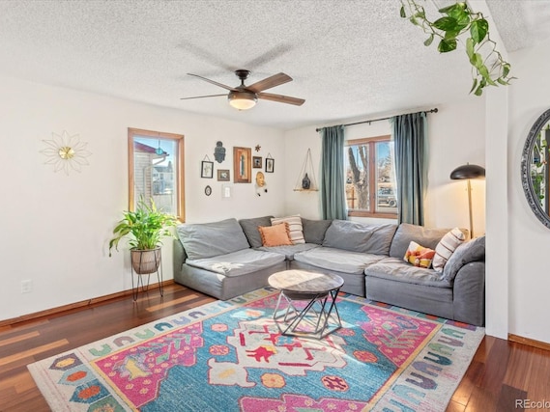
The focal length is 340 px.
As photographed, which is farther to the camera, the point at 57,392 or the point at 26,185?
the point at 26,185

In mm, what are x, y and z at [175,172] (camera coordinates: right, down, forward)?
(-1384, -469, 4670)

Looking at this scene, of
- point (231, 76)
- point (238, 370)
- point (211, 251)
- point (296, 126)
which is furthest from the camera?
point (296, 126)

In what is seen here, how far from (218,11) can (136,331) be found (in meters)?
2.69

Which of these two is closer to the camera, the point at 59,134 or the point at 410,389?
the point at 410,389

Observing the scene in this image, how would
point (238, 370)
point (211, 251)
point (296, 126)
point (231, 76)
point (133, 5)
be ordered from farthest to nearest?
point (296, 126) → point (211, 251) → point (231, 76) → point (238, 370) → point (133, 5)

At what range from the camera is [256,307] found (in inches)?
142

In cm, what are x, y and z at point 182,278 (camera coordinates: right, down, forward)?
(-122, 95, 441)

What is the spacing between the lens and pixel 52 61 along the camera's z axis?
111 inches

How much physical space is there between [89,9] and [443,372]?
333 cm

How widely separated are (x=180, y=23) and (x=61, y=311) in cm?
316

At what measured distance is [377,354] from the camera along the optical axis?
263cm

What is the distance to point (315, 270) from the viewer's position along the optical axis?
4.29 meters

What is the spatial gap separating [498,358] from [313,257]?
2251mm

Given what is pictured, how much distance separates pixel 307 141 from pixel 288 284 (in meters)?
3.38

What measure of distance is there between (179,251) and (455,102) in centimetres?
399

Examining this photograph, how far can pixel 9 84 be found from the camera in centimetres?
321

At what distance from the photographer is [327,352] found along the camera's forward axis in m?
2.65

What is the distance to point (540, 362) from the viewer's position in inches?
99.1

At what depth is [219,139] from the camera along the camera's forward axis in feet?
16.7

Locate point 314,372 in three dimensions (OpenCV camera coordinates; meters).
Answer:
(0.28, 1.17, 2.38)

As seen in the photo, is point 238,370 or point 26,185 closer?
point 238,370

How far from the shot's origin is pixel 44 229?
347 cm
